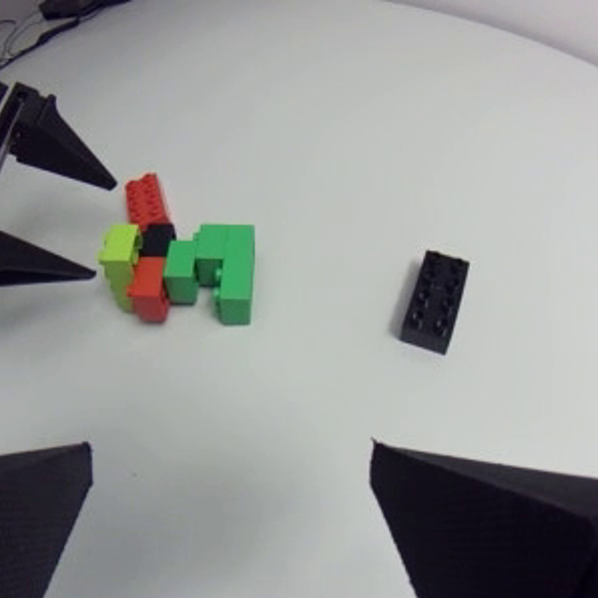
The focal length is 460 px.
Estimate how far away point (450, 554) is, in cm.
7.5
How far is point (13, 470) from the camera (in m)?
0.076
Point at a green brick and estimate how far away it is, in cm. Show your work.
Pixel: (181, 257)
Edge pixels: (181, 241), (181, 304)
Apparent size = 304 - 241 = 63 px
Real size ≈ 4.3 cm
Distance from the camera = focal length * real size / apparent size = 460 * 4.3 / 63 = 31.4 cm
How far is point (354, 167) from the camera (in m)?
0.361
